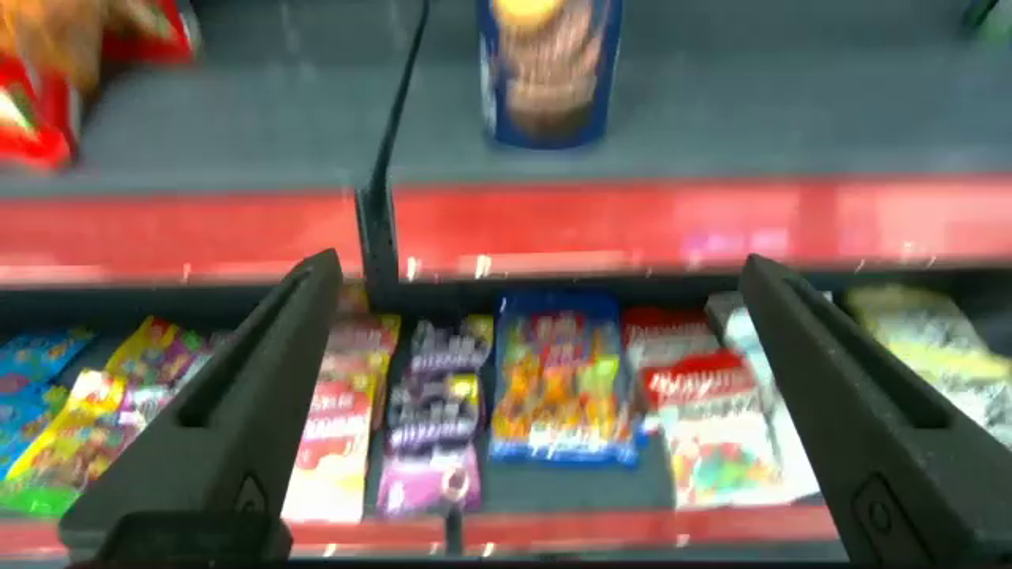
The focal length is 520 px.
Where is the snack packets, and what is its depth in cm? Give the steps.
Pixel: (552, 394)
Edges: (495, 378), (630, 378)
Span in pixels = 630 − 495 = 135 px
Physical span ≈ 15.7 cm
Depth = focal length × physical span / span in pixels = 520 × 15.7 / 135 = 60.5 cm
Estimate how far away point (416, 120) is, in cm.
28.0
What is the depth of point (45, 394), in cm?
64.8
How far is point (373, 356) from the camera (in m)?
0.635
